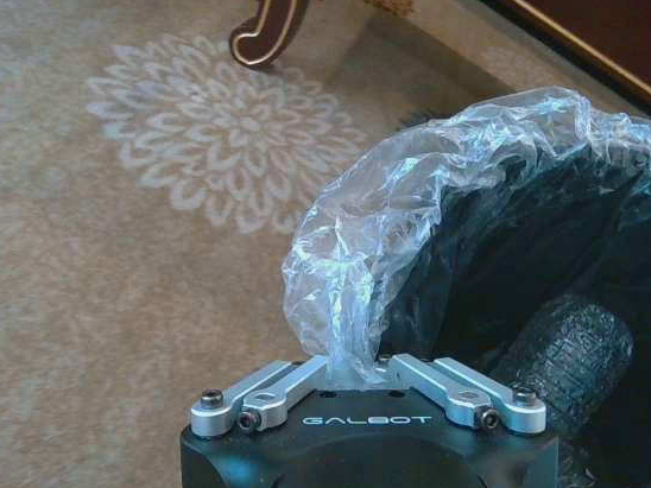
Next: depth of the spot at pixel (x=87, y=0) minus depth of the spot at pixel (x=62, y=179).
(A) 209 mm
(B) 900 mm
(C) 434 mm
(D) 101 mm

A

Which is nearest the camera out of the spot at pixel (x=171, y=378) and the spot at pixel (x=119, y=25)?
(A) the spot at pixel (x=119, y=25)
(B) the spot at pixel (x=171, y=378)

B

For the spot at pixel (x=118, y=52) and the spot at pixel (x=55, y=273), which is farther from the camera?
(A) the spot at pixel (x=118, y=52)
(B) the spot at pixel (x=55, y=273)

A

i need the depth for the spot at pixel (x=354, y=95)
(A) 940 mm
(B) 462 mm

A

